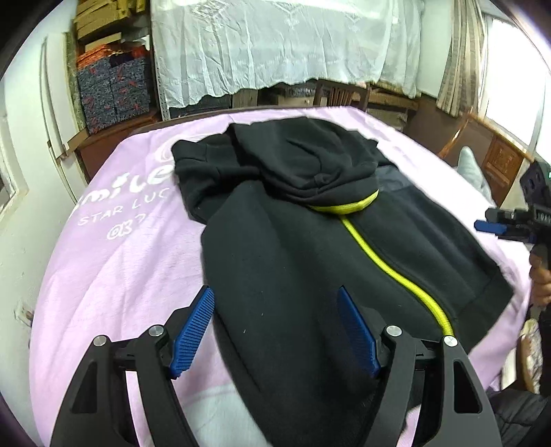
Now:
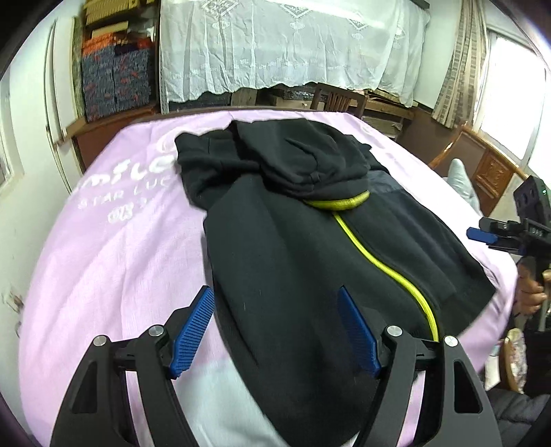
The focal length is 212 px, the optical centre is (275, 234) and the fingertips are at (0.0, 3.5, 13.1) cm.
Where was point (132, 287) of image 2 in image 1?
[132, 309]
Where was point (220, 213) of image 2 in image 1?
[219, 223]
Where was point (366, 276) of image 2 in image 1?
[374, 283]
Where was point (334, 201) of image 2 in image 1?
[342, 205]
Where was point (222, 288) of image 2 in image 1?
[219, 308]
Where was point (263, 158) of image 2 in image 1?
[262, 162]
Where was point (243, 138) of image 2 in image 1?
[242, 141]
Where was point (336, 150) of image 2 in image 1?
[340, 147]
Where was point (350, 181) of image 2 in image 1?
[358, 181]
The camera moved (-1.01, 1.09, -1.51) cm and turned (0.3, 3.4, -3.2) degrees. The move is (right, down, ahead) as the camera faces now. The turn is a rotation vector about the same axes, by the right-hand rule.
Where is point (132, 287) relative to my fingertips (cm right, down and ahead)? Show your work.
In image 1: (132, 309)
Lens distortion: too large to triangulate
Estimated depth ≈ 15.7 cm
Right of the camera ≈ -13.1 cm
Down from the camera ≈ 4.9 cm
Offset = (right, down, depth) − fingertips = (-13.1, 4.9, 15.7) − (0.0, 3.5, 13.1) = (-13.1, 1.4, 2.6) cm
Between the fingers? no
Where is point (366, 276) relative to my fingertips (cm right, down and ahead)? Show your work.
In image 1: (374, 283)
Lens distortion: too large to triangulate
Estimated depth ≈ 16.7 cm
Right of the camera ≈ 7.7 cm
Down from the camera ≈ 3.6 cm
Offset = (right, down, depth) − fingertips = (7.7, 3.6, 16.7) − (0.0, 3.5, 13.1) = (7.7, 0.1, 3.6) cm
Between the fingers? no
